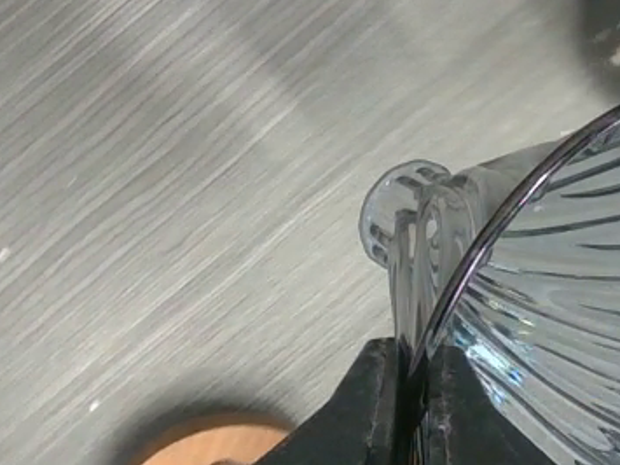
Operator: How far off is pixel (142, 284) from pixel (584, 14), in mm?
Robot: ~221 millimeters
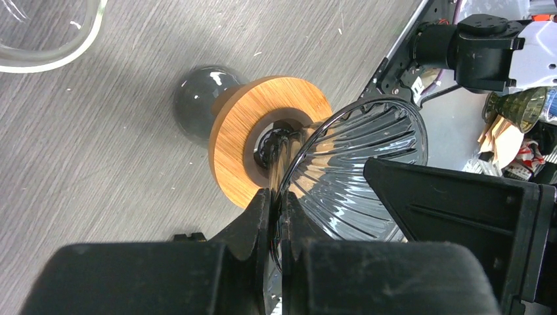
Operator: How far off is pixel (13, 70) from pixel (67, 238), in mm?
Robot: ~220 millimeters
